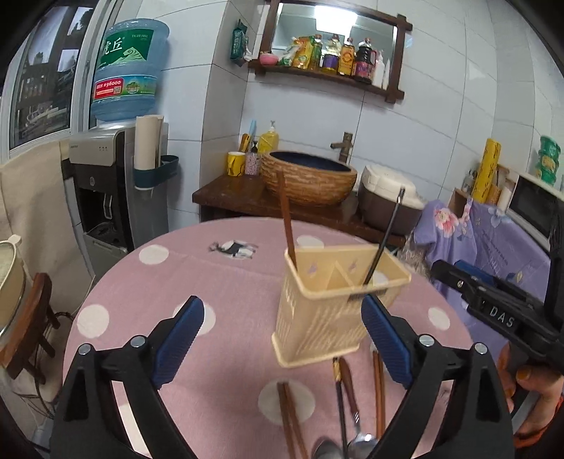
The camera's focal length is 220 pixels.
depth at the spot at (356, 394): 22.6 cm
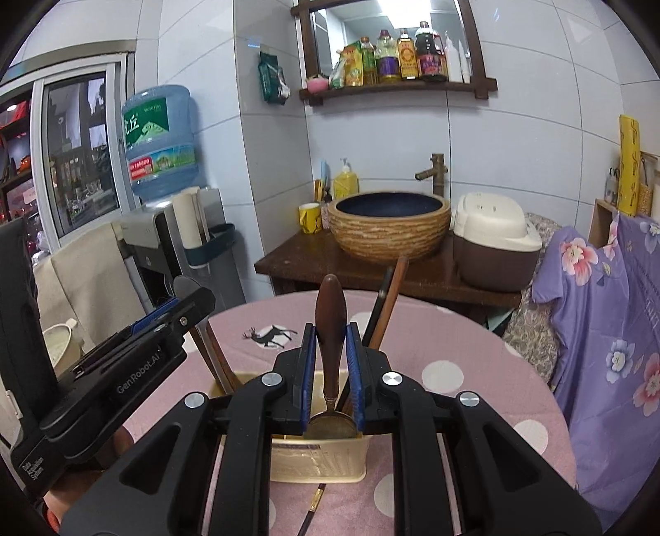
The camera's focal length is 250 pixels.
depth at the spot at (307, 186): 106.2 cm
